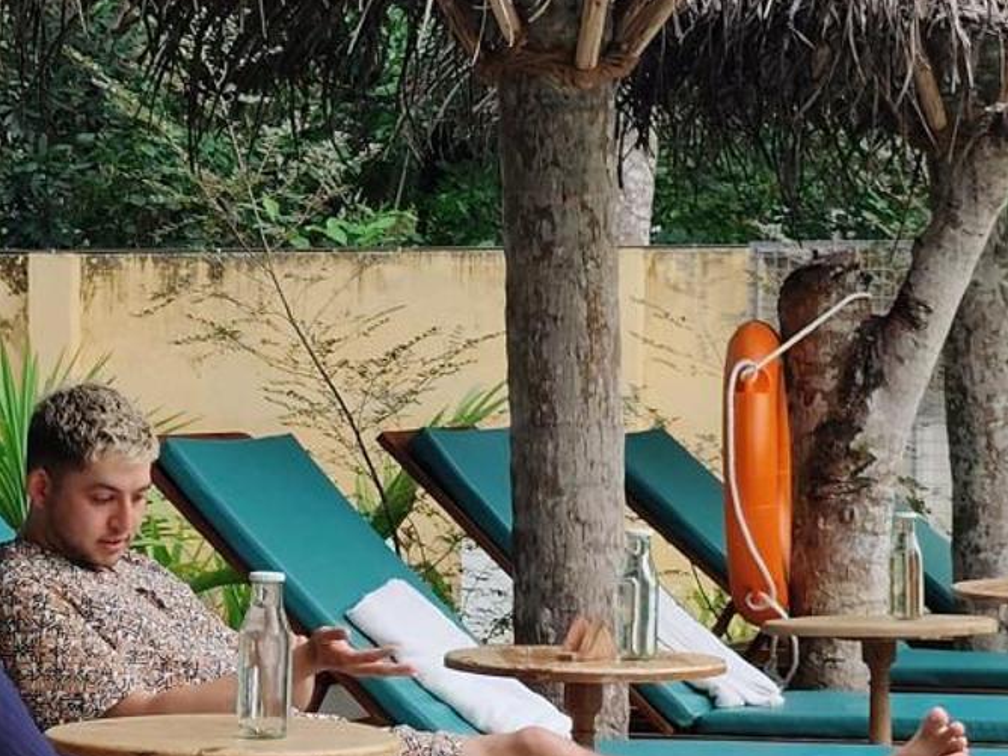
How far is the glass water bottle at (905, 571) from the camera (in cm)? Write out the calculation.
Endpoints: (908, 509), (908, 619)
True size ~ 24.0 cm
Apparent size = 619 - 509 = 110 px
Focal length ~ 3170 px
Distance = focal length * true size / apparent size = 3170 * 24.0 / 110 = 691.6 cm
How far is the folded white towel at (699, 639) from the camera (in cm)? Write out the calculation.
Endpoints: (657, 601), (783, 703)
True size ~ 37.3 cm
Apparent size = sqrt((783 - 657)**2 + (703 - 601)**2) = 162 px
Distance = focal length * true size / apparent size = 3170 * 37.3 / 162 = 729.9 cm
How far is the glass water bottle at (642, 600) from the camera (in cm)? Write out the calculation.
Endpoints: (642, 527), (637, 656)
True size ~ 24.4 cm
Apparent size = sqrt((642 - 637)**2 + (656 - 527)**2) = 129 px
Distance = focal length * true size / apparent size = 3170 * 24.4 / 129 = 599.6 cm
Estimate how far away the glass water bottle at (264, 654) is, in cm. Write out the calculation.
Endpoints: (265, 570), (264, 737)
True size ~ 22.7 cm
Apparent size = sqrt((265 - 264)**2 + (737 - 570)**2) = 167 px
Distance = focal length * true size / apparent size = 3170 * 22.7 / 167 = 430.9 cm
